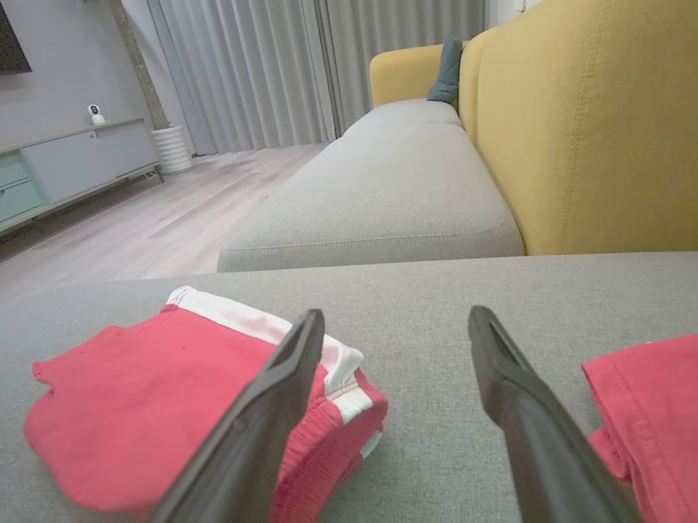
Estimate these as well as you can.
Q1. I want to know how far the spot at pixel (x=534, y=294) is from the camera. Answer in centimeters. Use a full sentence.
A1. Seen from the camera, the spot at pixel (x=534, y=294) lies at a depth of 31.5cm.

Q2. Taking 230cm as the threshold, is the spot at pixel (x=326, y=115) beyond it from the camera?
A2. yes

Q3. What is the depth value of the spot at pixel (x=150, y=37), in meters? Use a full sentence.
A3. In this image, the depth of the spot at pixel (x=150, y=37) is roughly 3.544m.

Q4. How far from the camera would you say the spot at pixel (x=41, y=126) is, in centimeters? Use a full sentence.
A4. Relative to the camera, the spot at pixel (x=41, y=126) sits at a depth of 255.7cm.

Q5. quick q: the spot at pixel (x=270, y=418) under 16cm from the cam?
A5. yes

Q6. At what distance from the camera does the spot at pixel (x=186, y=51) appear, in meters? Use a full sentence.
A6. The spot at pixel (x=186, y=51) appears at a camera distance of 3.704m.

